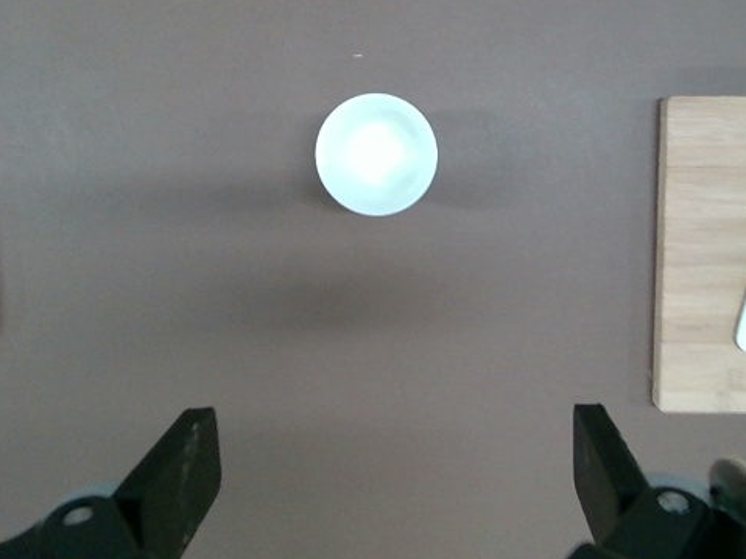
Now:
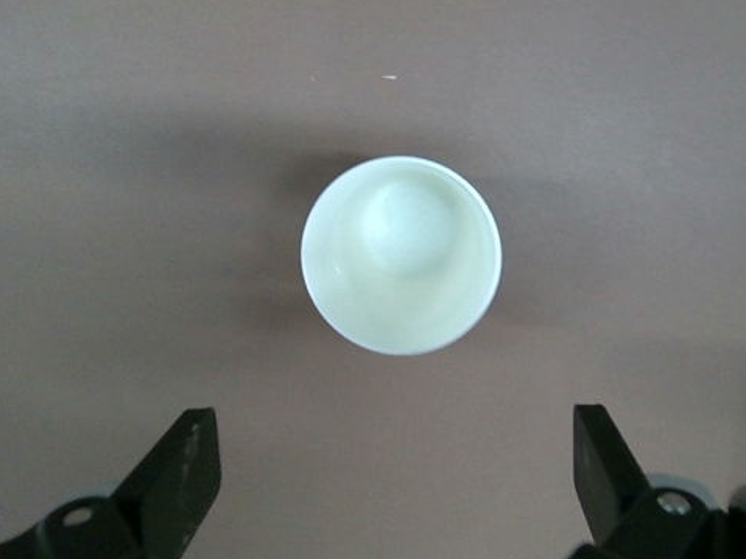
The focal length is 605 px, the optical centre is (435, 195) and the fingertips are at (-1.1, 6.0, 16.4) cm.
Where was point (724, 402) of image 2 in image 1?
[617, 240]
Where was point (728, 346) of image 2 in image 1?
[611, 202]
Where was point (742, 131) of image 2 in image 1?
[598, 56]
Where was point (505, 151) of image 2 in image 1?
[442, 94]
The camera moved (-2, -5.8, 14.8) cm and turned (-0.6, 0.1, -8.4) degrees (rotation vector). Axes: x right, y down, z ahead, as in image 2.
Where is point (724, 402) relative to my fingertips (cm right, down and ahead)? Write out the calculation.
In image 1: (617, 240)
Lens distortion: small
With the camera's turn undone = (617, 240) rotated by (0.6, -0.1, 8.4) degrees = (608, 260)
Shift in y = 260 - 402 = -142 px
Pixels from centre = 260 - 195 = 65 px
Depth = (focal length × move down - pixels from centre × move ahead) / shift = (605 × (-5.8) - 65 × 14.8) / (-142) = (-3509 - 962) / (-142) = -4471 / (-142) = 31.5 cm
Right of the camera ≈ 15.3 cm
Down from the camera ≈ 10.9 cm
From the fingertips = (right, down, depth) - fingertips = (15.3, 10.9, 31.5) - (-1.1, 6.0, 16.4) = (16.4, 4.9, 15.1) cm
Is that point where the fingertips would close? no
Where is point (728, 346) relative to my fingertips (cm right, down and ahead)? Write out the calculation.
In image 1: (611, 202)
Lens distortion: small
With the camera's turn undone = (611, 202) rotated by (0.6, -0.1, 8.4) degrees = (607, 221)
Shift in y = 221 - 346 = -125 px
Pixels from centre = 221 - 195 = 26 px
Depth = (focal length × move down - pixels from centre × move ahead) / shift = (605 × (-5.8) - 26 × 14.8) / (-125) = (-3509 - 384.8) / (-125) = -3893.8 / (-125) = 31.2 cm
Right of the camera ≈ 15.3 cm
Down from the camera ≈ 7.9 cm
From the fingertips = (right, down, depth) - fingertips = (15.3, 7.9, 31.2) - (-1.1, 6.0, 16.4) = (16.4, 1.9, 14.8) cm
Is that point where the fingertips would close? no
